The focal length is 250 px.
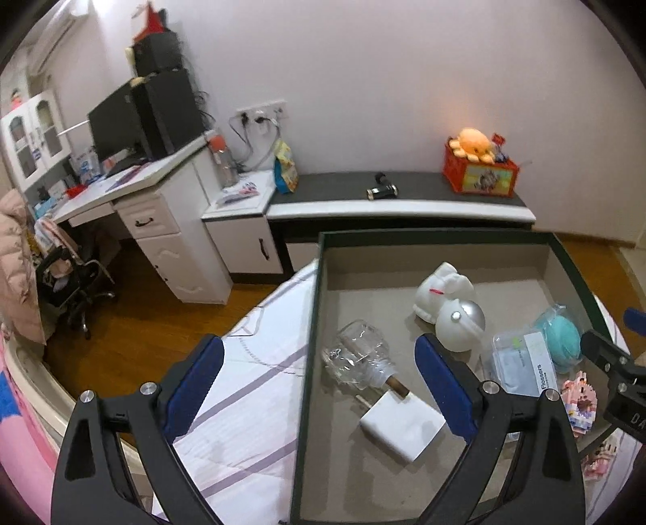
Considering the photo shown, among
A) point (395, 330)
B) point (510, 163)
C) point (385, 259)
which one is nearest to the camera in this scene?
point (395, 330)

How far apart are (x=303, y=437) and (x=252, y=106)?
4.024 ft

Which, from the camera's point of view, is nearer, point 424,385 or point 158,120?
point 424,385

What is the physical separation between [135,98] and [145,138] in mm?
193

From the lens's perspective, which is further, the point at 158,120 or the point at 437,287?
the point at 158,120

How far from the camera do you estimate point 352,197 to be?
96.8 centimetres

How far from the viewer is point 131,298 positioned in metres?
1.31

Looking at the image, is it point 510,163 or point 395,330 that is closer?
point 395,330

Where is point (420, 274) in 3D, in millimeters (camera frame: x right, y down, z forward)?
(107, 9, 242)

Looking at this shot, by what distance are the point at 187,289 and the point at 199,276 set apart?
158 millimetres

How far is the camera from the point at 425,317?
19.4 cm

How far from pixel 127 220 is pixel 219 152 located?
1.715 feet

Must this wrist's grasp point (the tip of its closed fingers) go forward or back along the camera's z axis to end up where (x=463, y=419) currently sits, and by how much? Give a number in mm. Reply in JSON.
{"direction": "back", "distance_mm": 72}

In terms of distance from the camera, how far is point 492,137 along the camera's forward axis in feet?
2.88

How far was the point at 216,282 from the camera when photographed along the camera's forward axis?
3.696 feet

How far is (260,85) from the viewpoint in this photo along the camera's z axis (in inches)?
34.83

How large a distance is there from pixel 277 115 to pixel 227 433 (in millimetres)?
1179

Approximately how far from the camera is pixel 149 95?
62.7 centimetres

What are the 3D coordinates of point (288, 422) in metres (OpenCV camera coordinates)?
(-0.022, 0.122, 0.166)

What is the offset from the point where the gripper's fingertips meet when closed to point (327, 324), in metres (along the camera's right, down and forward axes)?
(0.009, 0.018, 0.088)

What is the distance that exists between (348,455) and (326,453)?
1.6 cm

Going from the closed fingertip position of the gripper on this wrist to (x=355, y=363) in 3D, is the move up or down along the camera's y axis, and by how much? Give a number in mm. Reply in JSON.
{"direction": "down", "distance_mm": 38}

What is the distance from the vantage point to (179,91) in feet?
2.46

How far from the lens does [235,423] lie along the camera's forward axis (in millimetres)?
167

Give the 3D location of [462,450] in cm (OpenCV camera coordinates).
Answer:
(10.9, 13.7, 12.3)

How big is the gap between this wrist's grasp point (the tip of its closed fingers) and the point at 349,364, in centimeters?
6.7

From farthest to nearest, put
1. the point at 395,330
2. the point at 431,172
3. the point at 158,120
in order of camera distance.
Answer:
the point at 431,172 > the point at 158,120 > the point at 395,330
